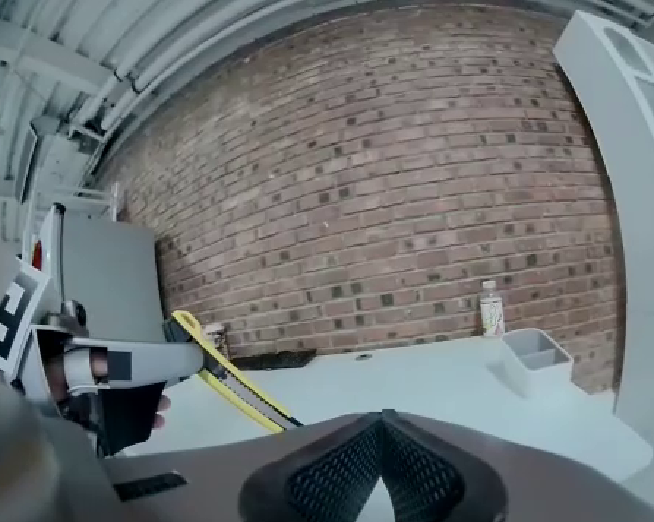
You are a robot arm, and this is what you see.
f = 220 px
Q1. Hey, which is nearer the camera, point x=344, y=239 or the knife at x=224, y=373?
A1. the knife at x=224, y=373

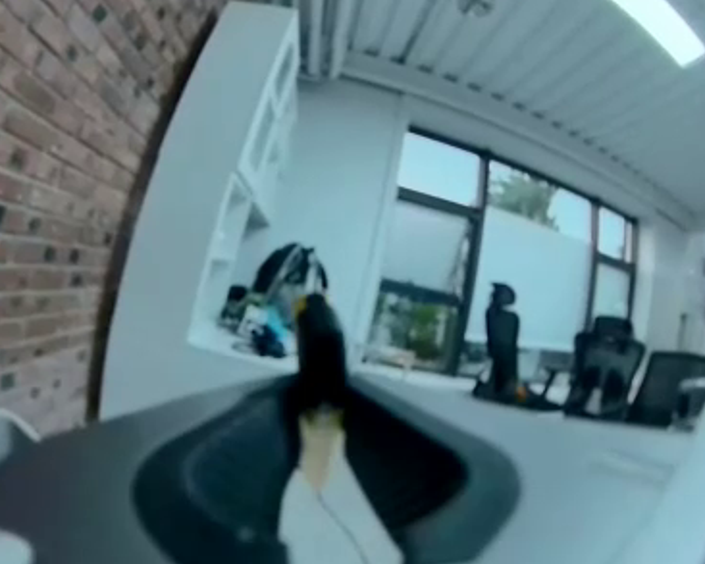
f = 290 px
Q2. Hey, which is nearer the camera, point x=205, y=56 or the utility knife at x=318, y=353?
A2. the utility knife at x=318, y=353

